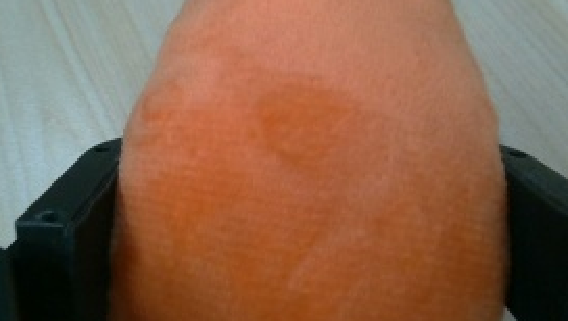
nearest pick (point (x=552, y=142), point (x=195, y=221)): point (x=195, y=221)
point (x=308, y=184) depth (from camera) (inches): 2.4
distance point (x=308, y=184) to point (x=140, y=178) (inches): 1.0
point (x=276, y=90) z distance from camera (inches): 2.5
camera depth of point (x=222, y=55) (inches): 2.6
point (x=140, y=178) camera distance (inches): 2.7
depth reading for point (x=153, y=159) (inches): 2.6
